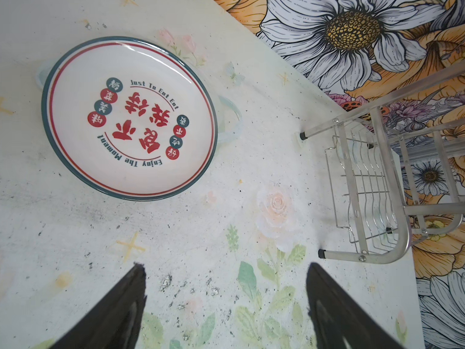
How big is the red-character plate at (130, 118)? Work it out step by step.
True span ~ 19.7 cm
Opposite edges: (96, 189), (161, 48)
Span in the image = sqrt((161 - 96)**2 + (189 - 48)**2) = 155 px
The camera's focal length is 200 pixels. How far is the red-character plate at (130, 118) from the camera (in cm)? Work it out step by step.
Depth = focal length * true span / span in the image = 200 * 19.7 / 155 = 25.4 cm
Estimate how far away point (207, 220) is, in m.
0.293
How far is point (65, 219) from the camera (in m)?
0.211
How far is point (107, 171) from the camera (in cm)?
23.2
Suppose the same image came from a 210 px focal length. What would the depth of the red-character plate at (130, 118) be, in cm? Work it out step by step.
Depth = focal length * true span / span in the image = 210 * 19.7 / 155 = 26.7 cm
